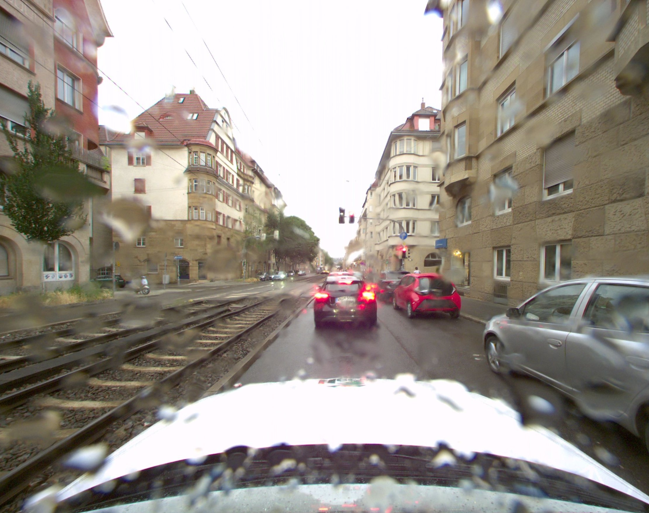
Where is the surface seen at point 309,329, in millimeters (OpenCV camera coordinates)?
(-381, 1969, 7667)

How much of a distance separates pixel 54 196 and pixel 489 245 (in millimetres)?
19204

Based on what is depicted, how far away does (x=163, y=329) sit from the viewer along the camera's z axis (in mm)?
7440

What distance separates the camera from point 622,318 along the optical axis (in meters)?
2.62

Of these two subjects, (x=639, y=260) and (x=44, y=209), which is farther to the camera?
(x=44, y=209)

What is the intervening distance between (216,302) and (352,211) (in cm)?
1205

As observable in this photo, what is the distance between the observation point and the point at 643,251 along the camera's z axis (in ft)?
19.7

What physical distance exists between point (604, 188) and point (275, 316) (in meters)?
10.2

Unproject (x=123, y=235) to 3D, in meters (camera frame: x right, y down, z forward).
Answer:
(-24.38, -2.50, 35.95)

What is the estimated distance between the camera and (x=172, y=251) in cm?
3094

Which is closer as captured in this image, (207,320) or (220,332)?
(220,332)

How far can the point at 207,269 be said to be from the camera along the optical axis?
120ft

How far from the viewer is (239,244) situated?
46.9 metres

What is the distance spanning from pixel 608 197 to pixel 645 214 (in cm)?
106

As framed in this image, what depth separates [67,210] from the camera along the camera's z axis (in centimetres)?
1266

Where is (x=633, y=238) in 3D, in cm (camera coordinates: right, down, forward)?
(712, -41, 623)

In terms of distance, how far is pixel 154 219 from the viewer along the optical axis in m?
35.7

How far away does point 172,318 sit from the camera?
933 cm

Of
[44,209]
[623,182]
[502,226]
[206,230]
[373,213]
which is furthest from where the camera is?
[373,213]

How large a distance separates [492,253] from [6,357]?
15246mm

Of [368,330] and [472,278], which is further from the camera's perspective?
[472,278]

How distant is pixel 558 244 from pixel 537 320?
737cm

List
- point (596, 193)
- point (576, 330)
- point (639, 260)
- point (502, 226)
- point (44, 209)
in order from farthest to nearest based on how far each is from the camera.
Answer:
1. point (44, 209)
2. point (502, 226)
3. point (596, 193)
4. point (639, 260)
5. point (576, 330)
